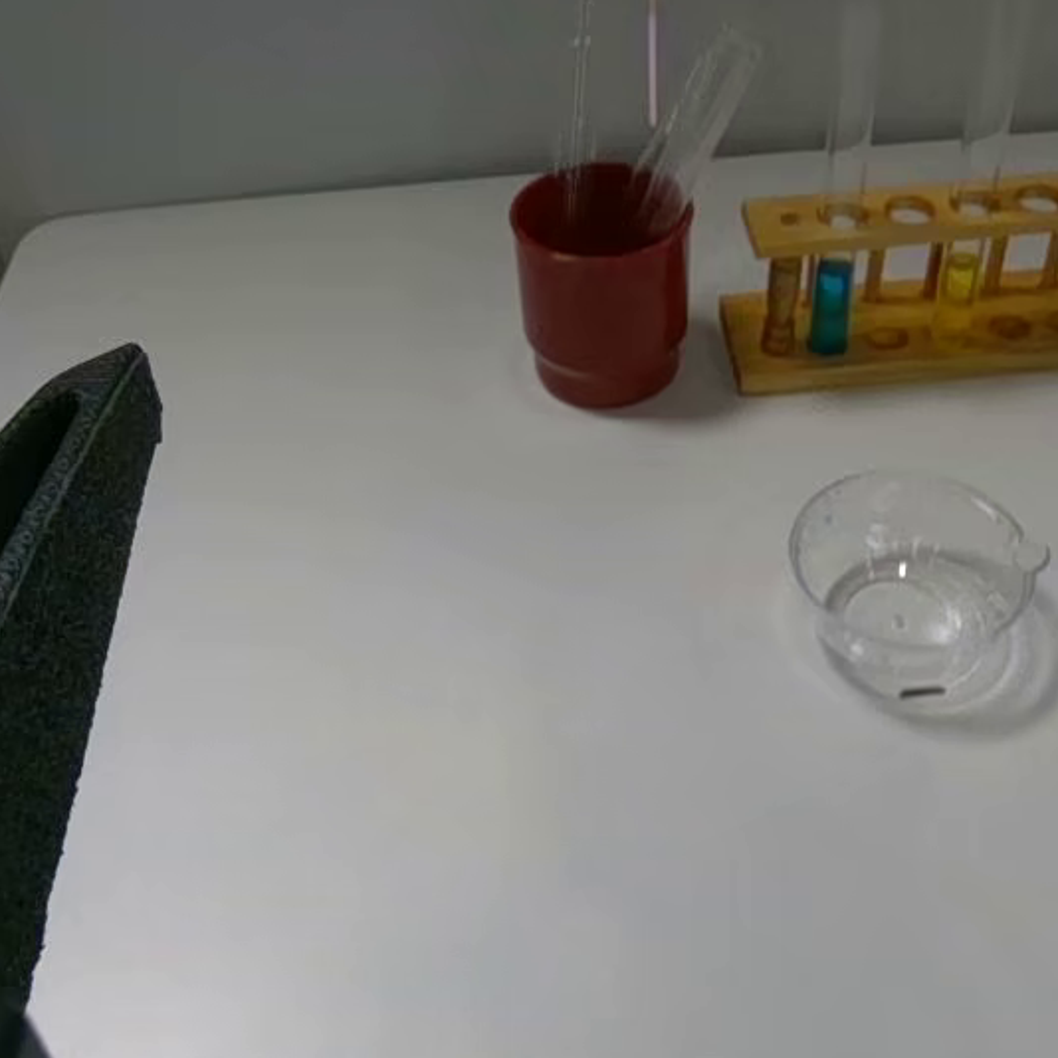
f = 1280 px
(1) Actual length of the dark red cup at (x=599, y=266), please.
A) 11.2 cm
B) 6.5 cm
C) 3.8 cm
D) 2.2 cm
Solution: A)
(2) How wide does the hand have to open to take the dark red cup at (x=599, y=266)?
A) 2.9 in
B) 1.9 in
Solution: A)
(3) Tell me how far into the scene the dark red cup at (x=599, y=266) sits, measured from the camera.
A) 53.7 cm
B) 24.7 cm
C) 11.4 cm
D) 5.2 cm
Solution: A)
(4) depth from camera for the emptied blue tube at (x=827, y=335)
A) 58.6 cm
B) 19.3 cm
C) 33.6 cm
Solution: A)
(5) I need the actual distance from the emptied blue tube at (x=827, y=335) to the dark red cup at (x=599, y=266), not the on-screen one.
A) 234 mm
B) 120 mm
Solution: B)
